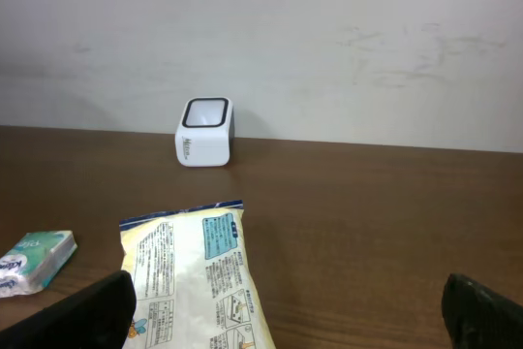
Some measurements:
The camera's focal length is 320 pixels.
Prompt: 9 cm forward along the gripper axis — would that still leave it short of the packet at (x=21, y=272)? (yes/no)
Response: yes

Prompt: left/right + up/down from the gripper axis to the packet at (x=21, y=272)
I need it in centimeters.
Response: 24.6 left, 13.2 down

